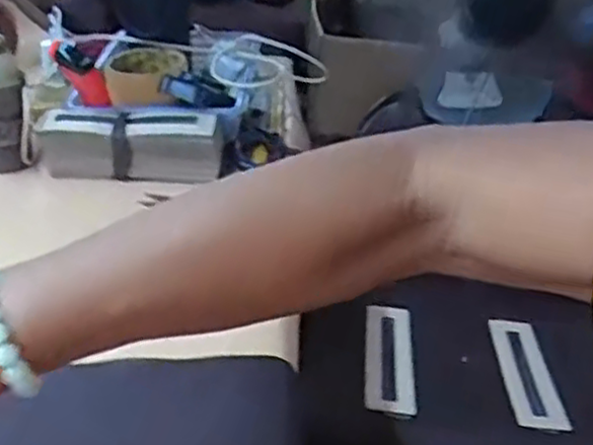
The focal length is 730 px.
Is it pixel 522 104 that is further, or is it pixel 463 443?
pixel 522 104

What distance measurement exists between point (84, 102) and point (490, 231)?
20.06 inches

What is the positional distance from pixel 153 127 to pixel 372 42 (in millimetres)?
1061

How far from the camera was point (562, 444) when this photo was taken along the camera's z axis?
605mm

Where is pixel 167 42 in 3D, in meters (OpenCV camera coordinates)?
(-0.139, -0.195, 0.787)

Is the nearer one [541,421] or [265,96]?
[541,421]

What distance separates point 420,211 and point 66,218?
0.42 metres

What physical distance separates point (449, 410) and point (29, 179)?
1.401 ft

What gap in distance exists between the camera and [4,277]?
281 millimetres

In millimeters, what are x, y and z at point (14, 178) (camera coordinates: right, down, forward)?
(-260, -41, 684)

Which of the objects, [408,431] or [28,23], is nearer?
[408,431]

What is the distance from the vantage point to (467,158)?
0.928 feet

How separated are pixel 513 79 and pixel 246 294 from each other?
74.3 centimetres

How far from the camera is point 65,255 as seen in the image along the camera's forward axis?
283 mm

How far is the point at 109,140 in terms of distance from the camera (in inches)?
26.51

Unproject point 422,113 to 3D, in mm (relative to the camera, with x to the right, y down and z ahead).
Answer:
(163, -143, 940)

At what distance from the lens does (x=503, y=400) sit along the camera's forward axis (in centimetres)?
61.9

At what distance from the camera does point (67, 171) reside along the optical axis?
693mm

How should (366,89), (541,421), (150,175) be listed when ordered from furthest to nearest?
(366,89), (150,175), (541,421)

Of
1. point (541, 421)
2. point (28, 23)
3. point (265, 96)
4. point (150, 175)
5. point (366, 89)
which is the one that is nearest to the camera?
point (541, 421)

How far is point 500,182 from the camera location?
10.36 inches

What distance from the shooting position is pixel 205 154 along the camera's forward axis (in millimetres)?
670

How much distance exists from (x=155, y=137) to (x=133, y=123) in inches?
1.05
